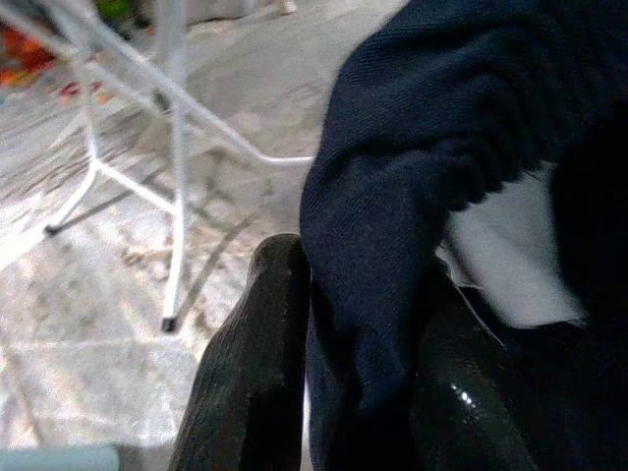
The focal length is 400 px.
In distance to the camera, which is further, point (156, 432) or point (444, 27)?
point (156, 432)

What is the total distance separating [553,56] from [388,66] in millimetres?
29

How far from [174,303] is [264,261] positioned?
0.844 meters

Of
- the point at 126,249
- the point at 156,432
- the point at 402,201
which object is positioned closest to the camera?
the point at 402,201

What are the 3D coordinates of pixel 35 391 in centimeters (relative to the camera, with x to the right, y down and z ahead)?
(-56.7, 31.9, 82.6)

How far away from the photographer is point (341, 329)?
2.70 inches

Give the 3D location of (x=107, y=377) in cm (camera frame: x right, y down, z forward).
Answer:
(-42.0, 28.8, 82.2)

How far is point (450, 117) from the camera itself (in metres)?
0.071

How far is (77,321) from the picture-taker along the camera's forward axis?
90.7cm

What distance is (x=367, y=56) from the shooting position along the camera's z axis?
79 millimetres

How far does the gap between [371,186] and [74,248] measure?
1151 mm

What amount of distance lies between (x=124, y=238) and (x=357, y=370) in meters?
1.082

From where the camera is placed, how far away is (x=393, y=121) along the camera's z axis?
2.84 inches

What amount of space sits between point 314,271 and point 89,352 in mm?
948

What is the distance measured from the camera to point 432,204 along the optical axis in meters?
0.066

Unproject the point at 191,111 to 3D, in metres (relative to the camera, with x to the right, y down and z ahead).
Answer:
(-0.224, -0.226, 0.735)

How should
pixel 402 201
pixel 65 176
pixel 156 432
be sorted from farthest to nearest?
pixel 65 176, pixel 156 432, pixel 402 201

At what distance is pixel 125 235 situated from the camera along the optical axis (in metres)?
1.036

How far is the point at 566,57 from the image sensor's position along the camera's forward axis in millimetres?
70

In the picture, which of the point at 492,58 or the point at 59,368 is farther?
the point at 59,368

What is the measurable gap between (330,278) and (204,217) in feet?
3.298

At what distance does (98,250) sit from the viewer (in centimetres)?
101.9
